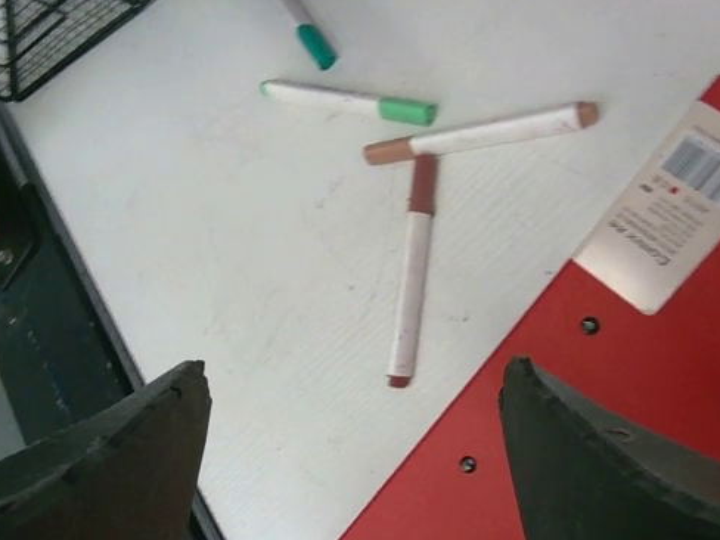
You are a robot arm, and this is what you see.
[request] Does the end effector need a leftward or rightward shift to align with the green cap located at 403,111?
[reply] right
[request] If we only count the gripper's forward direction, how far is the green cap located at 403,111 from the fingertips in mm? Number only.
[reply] 213
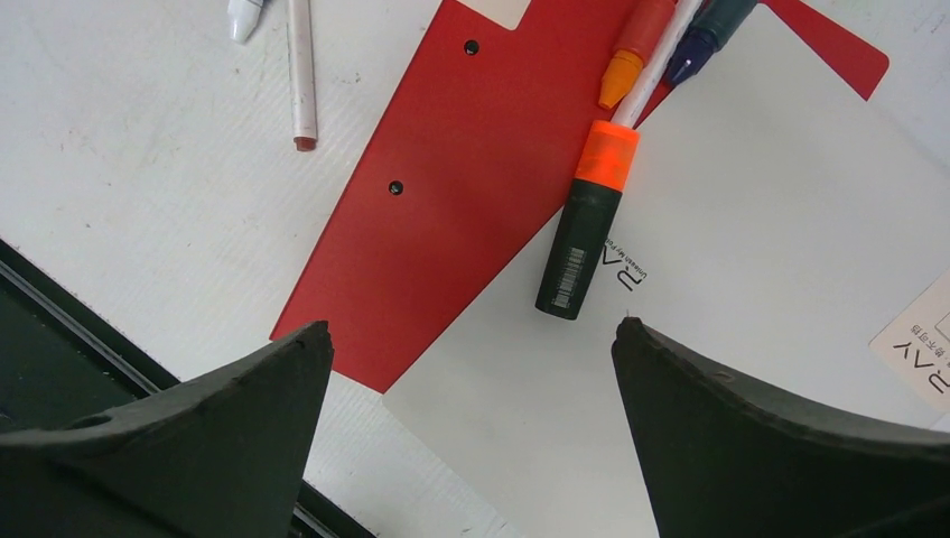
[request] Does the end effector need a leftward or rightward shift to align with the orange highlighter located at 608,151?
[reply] right
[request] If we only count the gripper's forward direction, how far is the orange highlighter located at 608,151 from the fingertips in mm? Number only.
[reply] 127
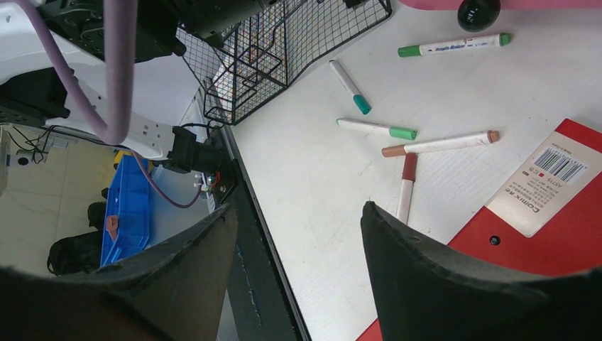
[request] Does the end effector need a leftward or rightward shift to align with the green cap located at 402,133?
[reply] right
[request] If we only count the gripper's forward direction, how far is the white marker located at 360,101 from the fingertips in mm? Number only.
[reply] 257
